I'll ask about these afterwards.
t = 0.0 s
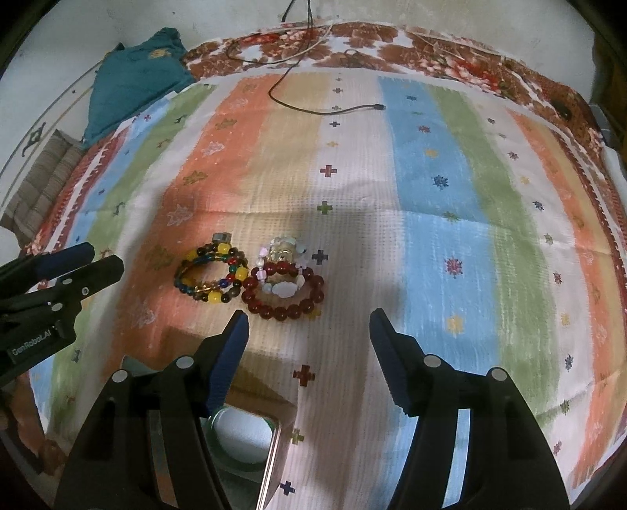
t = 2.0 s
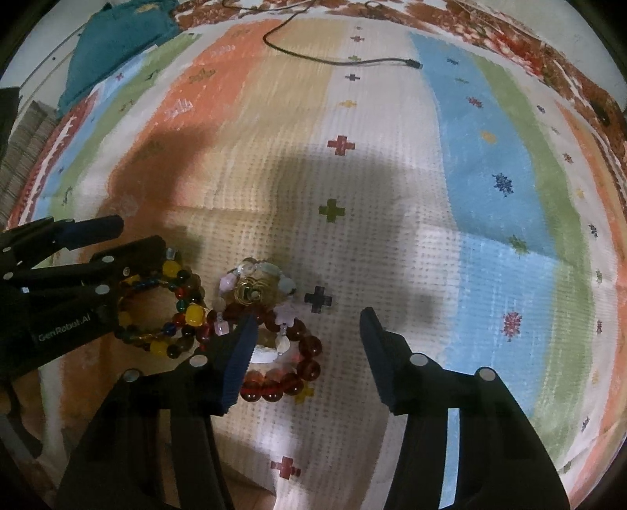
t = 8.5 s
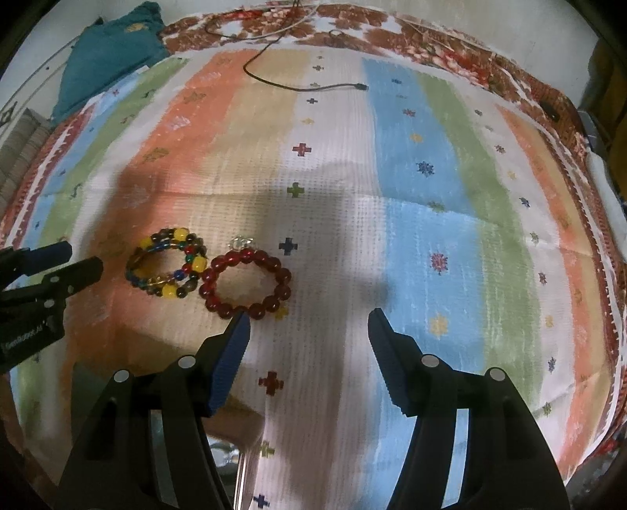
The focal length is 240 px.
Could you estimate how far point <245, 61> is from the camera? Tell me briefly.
Measured from the camera, point <245, 61> is 339 millimetres away.

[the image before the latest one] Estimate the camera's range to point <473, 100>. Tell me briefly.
Along the camera's viewing axis, point <473, 100> is 188 millimetres out.

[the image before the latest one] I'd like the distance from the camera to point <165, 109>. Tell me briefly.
The photo places point <165, 109> at a depth of 207 millimetres.

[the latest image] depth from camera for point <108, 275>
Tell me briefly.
The camera sees point <108, 275> at a depth of 179 millimetres.

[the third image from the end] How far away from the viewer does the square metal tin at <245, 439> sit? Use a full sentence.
The square metal tin at <245, 439> sits 162 millimetres from the camera.

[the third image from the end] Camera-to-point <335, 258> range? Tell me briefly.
Looking through the camera, point <335, 258> is about 236 millimetres away.

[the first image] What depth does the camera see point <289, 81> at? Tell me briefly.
Point <289, 81> sits 414 millimetres from the camera.

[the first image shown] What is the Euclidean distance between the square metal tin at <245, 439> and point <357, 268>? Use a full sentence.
The vector from the square metal tin at <245, 439> to point <357, 268> has a length of 193 millimetres.

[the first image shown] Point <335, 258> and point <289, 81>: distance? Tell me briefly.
As the crow flies, point <335, 258> to point <289, 81> is 422 millimetres.

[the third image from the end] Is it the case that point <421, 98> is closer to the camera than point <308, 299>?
Nope

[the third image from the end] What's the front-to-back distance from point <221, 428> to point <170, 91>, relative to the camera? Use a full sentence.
Taking point <221, 428> as the reference, point <170, 91> is farther away by 310 millimetres.

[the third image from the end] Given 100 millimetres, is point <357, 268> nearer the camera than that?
Nope

